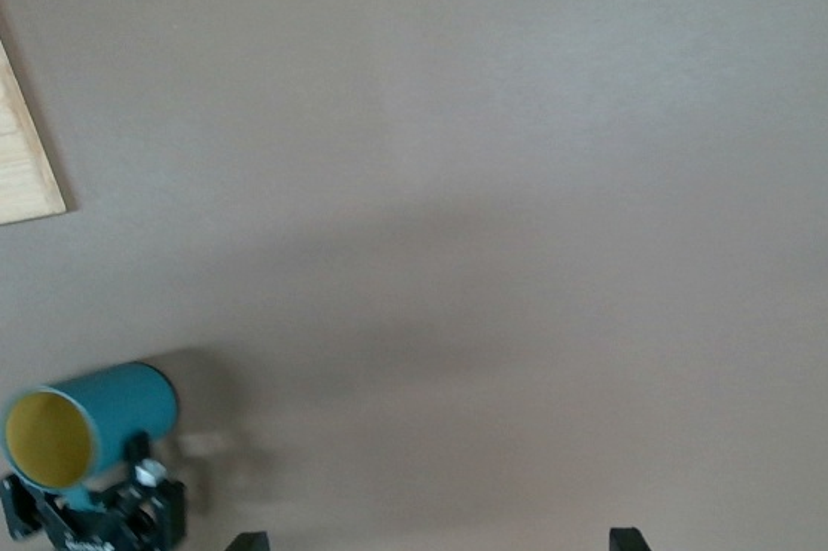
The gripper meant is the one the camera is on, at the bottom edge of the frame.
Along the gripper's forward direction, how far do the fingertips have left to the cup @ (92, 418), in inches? 9.8
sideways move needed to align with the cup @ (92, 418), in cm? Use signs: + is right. -26.7
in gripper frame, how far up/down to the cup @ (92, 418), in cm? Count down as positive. 3.2
